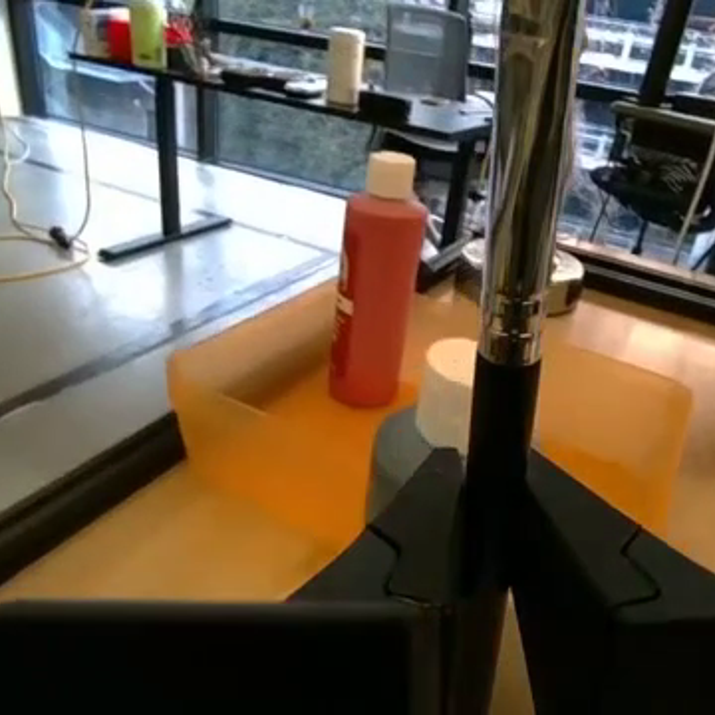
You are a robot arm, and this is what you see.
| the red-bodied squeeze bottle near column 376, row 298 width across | 47 mm |
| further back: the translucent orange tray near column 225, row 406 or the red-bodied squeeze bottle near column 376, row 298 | The red-bodied squeeze bottle |
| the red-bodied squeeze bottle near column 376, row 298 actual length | 166 mm |
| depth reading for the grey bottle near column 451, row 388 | 165 mm |
